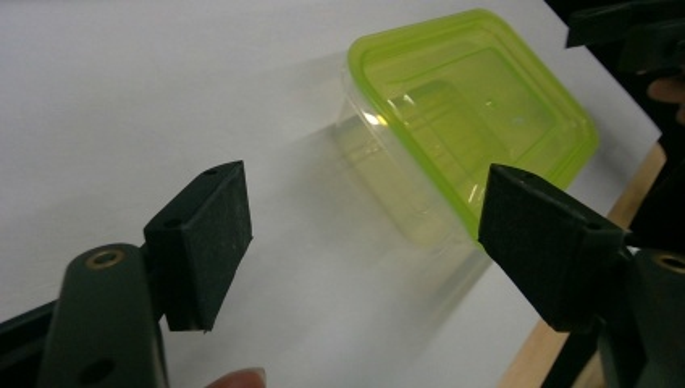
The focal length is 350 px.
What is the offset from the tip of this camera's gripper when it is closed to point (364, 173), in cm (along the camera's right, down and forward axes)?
(0.7, -0.6, 8.2)

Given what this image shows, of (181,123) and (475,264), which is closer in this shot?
(181,123)

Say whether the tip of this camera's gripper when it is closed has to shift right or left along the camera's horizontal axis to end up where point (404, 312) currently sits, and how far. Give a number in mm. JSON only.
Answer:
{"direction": "right", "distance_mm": 24}

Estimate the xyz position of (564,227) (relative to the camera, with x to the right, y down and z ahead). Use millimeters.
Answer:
(47, 7, 74)

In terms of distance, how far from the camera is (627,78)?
0.440 m

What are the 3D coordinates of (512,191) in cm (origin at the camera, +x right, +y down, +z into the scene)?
(4.4, -0.1, 9.0)

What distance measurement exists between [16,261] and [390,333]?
139mm

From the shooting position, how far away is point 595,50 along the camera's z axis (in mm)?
437

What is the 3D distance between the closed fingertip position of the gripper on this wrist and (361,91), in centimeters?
5.2

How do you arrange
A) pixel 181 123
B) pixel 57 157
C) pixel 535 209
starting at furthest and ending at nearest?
pixel 181 123, pixel 57 157, pixel 535 209

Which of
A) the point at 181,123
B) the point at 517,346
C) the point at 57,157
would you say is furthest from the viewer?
the point at 517,346

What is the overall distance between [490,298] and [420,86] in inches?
4.65

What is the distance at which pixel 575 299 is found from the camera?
73 mm

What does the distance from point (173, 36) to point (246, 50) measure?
37 millimetres

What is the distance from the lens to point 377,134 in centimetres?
14.6

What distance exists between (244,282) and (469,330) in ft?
0.369

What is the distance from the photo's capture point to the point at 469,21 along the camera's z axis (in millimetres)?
207

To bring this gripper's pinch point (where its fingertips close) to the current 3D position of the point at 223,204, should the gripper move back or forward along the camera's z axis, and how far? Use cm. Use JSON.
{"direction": "back", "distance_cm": 2.1}

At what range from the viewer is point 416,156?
13.9cm

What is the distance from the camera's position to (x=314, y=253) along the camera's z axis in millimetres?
157

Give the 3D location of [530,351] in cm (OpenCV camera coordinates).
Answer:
(10.0, 8.4, 18.5)

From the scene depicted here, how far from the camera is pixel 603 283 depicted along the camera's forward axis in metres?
0.072

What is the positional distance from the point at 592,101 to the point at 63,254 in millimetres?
460

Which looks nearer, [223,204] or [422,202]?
[223,204]

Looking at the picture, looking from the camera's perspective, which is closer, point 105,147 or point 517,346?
point 105,147

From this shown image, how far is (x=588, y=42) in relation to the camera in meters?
0.246

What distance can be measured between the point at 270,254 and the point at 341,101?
0.344 ft
